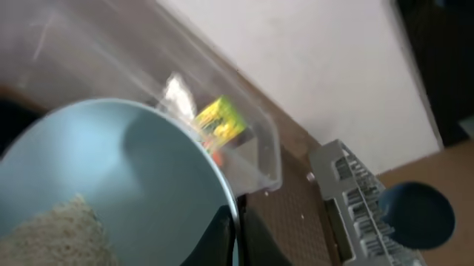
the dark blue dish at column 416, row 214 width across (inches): 7
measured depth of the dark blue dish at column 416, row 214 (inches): 29
